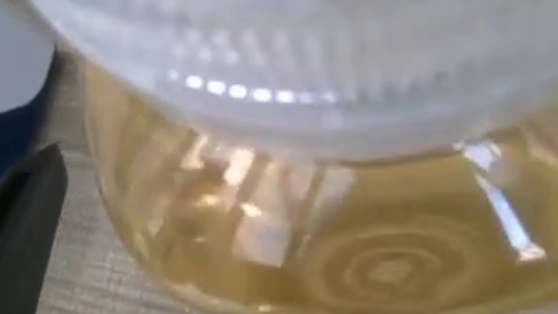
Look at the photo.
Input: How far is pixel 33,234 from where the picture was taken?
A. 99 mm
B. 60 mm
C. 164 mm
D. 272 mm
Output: A
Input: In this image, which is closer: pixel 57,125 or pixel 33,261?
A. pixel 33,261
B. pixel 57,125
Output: A
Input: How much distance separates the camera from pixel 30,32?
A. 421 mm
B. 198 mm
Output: B
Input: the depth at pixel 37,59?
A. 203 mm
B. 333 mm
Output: A
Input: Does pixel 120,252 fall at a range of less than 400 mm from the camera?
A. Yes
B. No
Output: A
